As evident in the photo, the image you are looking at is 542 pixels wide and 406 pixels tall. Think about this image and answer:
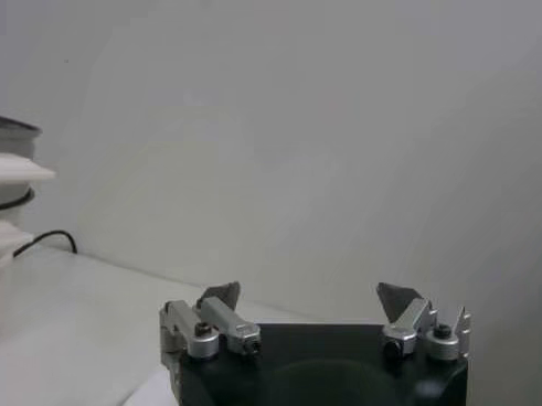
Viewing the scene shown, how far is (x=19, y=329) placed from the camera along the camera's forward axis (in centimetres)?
42.1

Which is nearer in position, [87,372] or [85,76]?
[87,372]

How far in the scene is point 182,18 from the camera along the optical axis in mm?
596

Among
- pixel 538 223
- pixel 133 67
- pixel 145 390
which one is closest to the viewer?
pixel 145 390

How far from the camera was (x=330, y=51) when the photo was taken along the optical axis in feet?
1.807

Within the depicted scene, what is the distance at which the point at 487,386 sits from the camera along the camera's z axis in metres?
0.556

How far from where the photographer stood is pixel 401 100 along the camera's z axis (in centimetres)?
53.6

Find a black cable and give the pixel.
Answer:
(56, 232)

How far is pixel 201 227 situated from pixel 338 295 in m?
0.255

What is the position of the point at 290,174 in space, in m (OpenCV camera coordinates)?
(0.033, -0.045, 0.582)

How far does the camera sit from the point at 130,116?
2.061ft

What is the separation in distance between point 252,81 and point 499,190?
0.417 metres

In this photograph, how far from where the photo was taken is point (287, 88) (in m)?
0.570

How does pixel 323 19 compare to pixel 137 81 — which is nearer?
pixel 323 19

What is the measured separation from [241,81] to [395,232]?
34.5 cm

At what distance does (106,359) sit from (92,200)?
0.339m

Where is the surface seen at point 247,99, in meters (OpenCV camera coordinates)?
(-0.036, -0.166, 0.585)

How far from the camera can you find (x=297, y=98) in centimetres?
56.8
